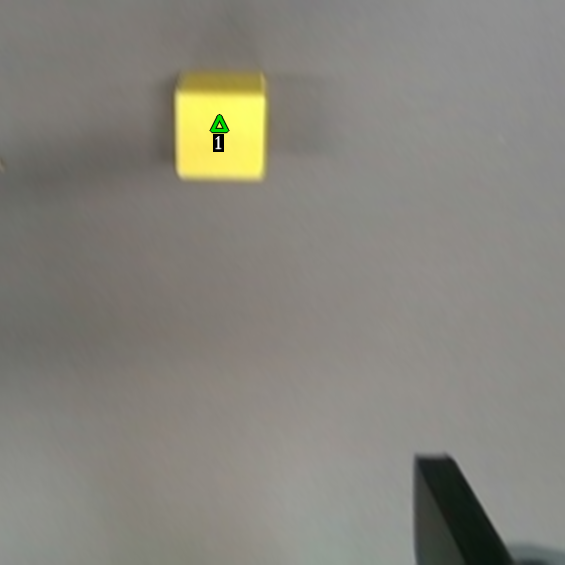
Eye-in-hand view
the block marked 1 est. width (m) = 0.05
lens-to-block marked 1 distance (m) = 0.43
